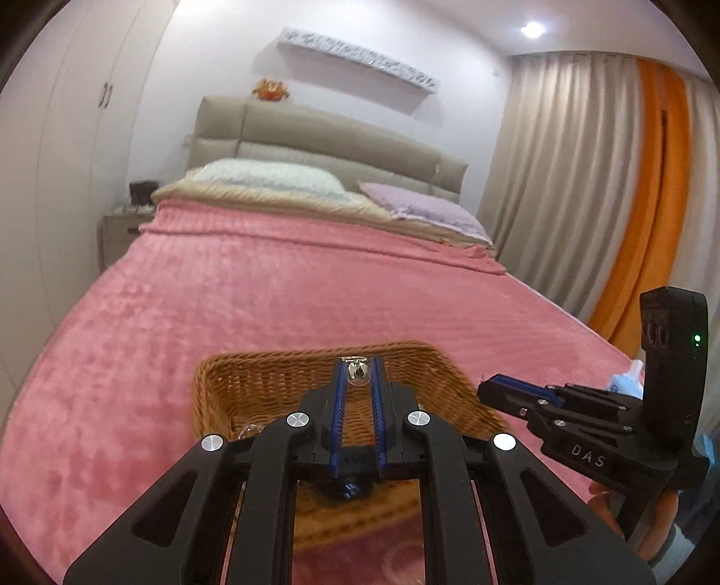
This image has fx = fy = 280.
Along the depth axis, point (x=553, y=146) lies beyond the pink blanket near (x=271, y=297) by 998 mm.
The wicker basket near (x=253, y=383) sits 256 mm from the camera.
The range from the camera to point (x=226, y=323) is 391 mm.
